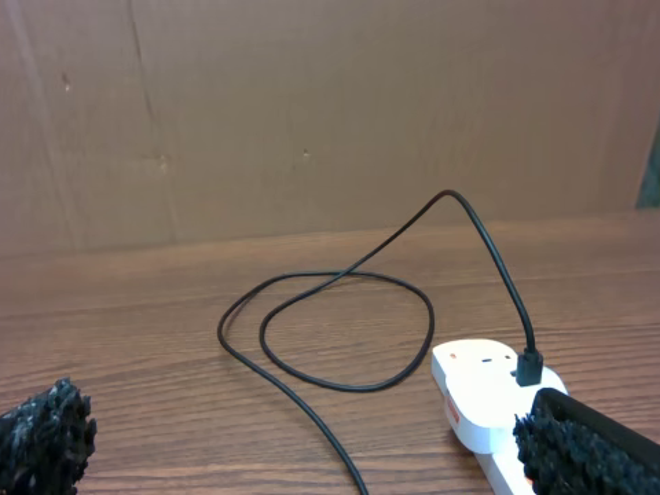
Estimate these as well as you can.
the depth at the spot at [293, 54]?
541 millimetres
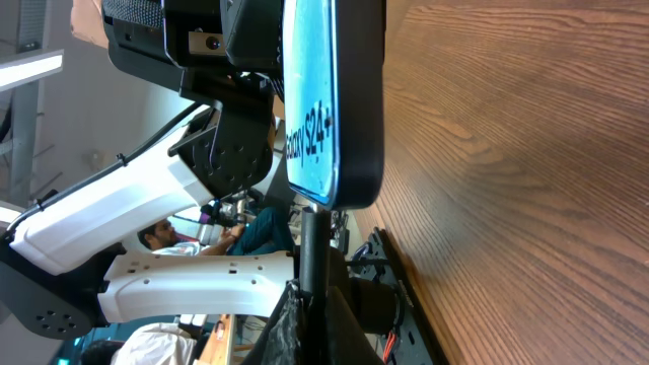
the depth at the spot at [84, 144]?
3810 millimetres
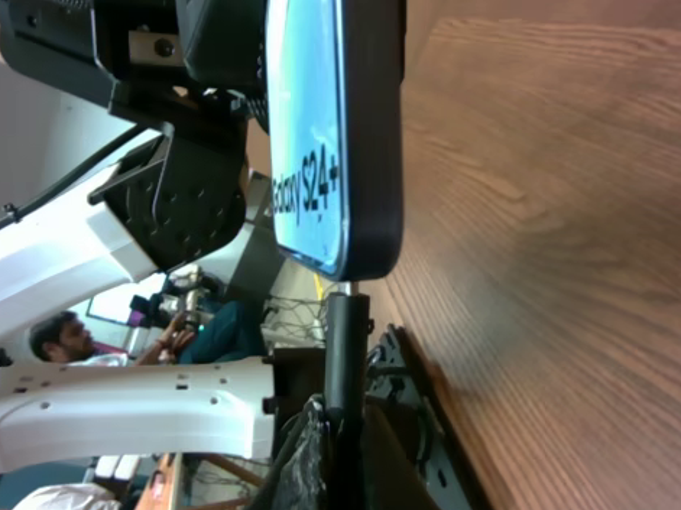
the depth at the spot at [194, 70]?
132 millimetres
